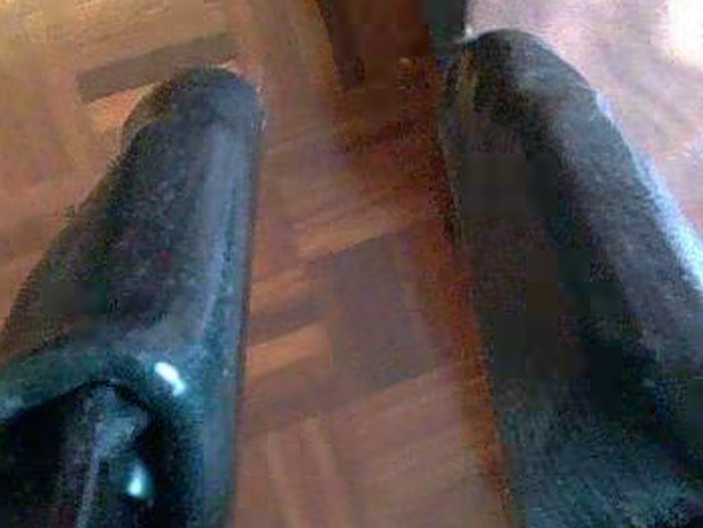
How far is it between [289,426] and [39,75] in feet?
1.247

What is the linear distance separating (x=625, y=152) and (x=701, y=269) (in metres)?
0.012

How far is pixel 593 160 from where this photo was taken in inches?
2.62

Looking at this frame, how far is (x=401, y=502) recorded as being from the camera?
78.6cm

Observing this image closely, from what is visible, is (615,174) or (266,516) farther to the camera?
(266,516)

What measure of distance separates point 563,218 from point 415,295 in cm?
68.6

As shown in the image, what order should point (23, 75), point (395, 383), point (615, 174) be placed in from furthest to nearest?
1. point (395, 383)
2. point (23, 75)
3. point (615, 174)

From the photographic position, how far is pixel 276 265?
713 mm

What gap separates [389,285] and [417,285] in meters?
0.027

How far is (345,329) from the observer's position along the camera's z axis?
2.444 ft

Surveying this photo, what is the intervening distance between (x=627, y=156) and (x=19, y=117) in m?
0.647

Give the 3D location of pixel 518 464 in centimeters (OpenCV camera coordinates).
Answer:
(1.4, 1.7, 7.2)

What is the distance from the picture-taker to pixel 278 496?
765 mm

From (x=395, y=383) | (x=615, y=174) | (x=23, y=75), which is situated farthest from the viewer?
(x=395, y=383)

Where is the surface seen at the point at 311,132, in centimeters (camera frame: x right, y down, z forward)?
(-3.6, -11.4, 68.6)

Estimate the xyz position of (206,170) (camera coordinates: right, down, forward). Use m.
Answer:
(-0.013, -0.008, 0.068)

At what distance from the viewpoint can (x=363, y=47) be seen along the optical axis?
0.678m

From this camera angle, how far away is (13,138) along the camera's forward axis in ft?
2.086

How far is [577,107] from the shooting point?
0.072 metres

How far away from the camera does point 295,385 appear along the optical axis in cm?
75.0

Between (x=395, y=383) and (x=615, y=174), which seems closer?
(x=615, y=174)

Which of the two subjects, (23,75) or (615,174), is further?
(23,75)

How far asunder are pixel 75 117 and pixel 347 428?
37.1 cm
